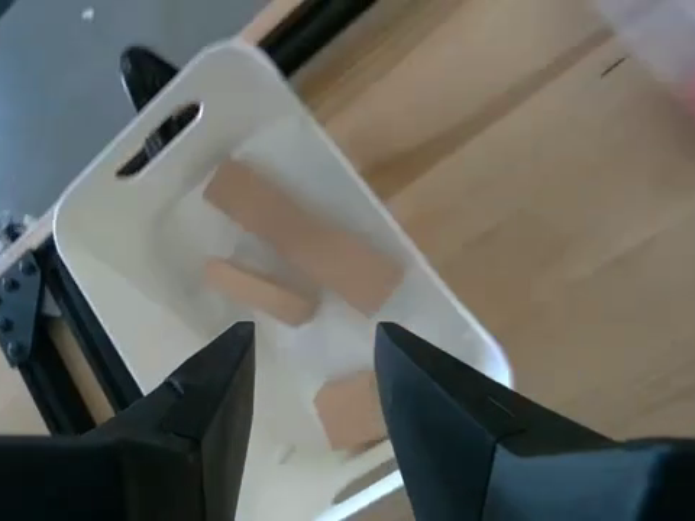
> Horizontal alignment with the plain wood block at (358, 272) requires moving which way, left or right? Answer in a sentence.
In the photo, the plain wood block at (358, 272) is found to the right of the gripper.
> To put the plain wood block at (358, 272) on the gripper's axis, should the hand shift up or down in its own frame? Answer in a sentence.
For pointing at the plain wood block at (358, 272), the required vertical shift in the gripper's frame is down.
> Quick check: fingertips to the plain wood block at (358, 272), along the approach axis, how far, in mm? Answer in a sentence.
Depth-wise, along the approach, the plain wood block at (358, 272) lies in front of the fingers by 146 mm.
